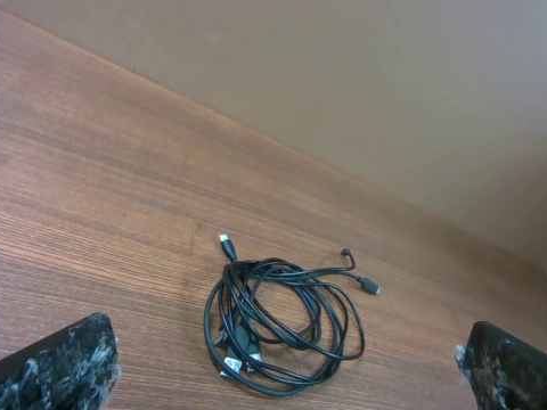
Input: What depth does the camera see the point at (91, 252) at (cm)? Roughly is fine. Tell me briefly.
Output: The point at (91, 252) sits 28 cm from the camera.
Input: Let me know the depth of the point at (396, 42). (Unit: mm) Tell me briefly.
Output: The range from the camera to the point at (396, 42) is 549 mm.
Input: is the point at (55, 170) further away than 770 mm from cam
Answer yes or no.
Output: no
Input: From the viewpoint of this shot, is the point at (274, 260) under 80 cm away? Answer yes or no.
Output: yes
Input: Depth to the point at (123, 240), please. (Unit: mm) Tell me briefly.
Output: The distance between the lens and the point at (123, 240) is 308 mm.
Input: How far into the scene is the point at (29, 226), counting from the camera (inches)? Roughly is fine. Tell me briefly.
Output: The point at (29, 226) lies at roughly 11 in from the camera.
